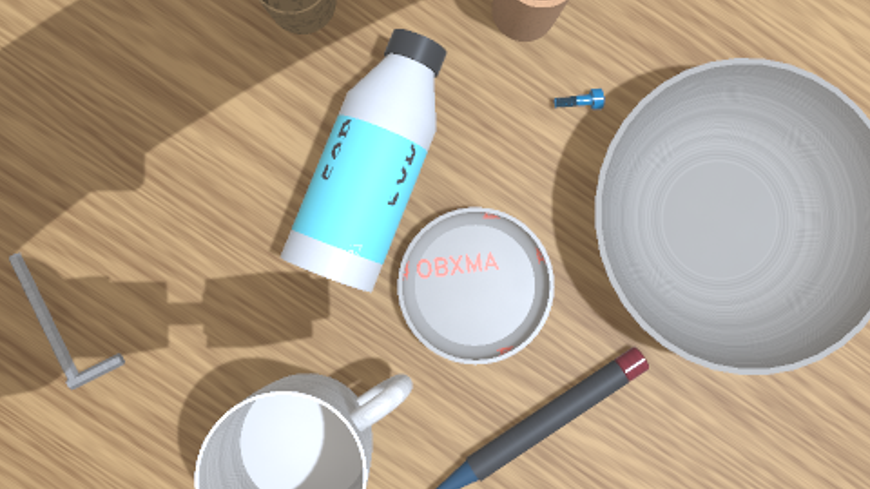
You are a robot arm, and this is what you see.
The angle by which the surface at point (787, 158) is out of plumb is 56 degrees.
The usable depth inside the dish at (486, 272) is 1 centimeter.
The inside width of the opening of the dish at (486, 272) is 8 centimeters.
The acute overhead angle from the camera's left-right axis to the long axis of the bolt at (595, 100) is 6 degrees.
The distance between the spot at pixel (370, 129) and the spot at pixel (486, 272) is 10 centimeters.
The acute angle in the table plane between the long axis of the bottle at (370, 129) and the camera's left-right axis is 69 degrees.
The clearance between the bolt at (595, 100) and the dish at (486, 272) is 7 centimeters.
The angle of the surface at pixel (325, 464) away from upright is 90 degrees.
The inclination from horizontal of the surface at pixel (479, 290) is 0 degrees.
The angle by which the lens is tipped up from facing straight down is 2 degrees.
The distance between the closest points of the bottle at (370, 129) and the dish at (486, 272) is 1 centimeter.
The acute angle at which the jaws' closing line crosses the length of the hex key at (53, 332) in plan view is 62 degrees.
